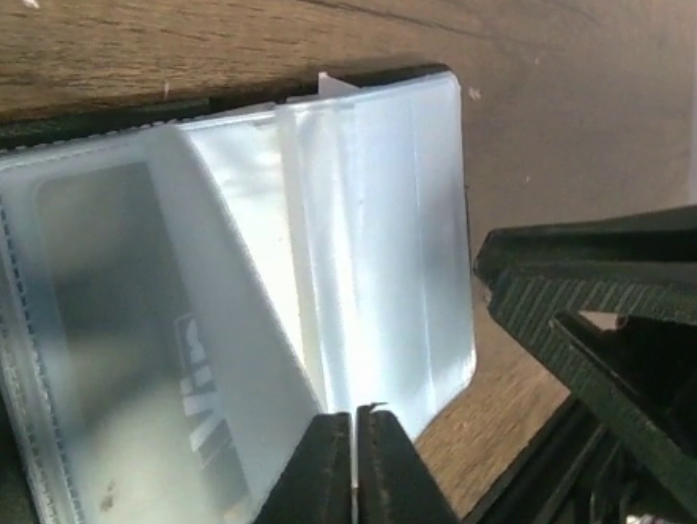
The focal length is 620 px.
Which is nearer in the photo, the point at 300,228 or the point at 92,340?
the point at 92,340

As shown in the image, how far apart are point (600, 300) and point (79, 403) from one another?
11.6 cm

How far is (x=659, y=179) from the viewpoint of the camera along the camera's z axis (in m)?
0.476

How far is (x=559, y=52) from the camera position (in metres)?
0.274

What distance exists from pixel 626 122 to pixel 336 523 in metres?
0.379

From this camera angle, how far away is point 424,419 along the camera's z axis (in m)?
0.177

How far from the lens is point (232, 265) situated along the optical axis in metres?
0.112

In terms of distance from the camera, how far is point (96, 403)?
99 millimetres

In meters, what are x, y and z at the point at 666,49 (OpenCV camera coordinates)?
(0.242, -0.162, 0.458)

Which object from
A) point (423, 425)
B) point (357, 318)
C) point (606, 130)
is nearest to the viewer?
point (357, 318)

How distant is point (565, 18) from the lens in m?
0.277

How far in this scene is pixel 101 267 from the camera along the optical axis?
97 mm

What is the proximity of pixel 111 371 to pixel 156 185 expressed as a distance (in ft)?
0.103

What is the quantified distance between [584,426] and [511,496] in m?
0.102

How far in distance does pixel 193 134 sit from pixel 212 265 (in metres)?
0.023

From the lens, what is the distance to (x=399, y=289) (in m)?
0.160

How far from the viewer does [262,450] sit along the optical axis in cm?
11.9

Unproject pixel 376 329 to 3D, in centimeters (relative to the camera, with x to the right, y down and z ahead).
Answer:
(0.7, 1.6, 15.4)

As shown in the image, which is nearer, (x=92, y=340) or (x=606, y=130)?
(x=92, y=340)

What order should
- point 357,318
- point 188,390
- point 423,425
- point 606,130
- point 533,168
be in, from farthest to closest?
point 606,130 → point 533,168 → point 423,425 → point 357,318 → point 188,390

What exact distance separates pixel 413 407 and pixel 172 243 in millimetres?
91

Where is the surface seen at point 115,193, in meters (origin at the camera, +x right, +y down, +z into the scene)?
(-0.037, -0.011, 0.098)

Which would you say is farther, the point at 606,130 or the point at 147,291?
the point at 606,130
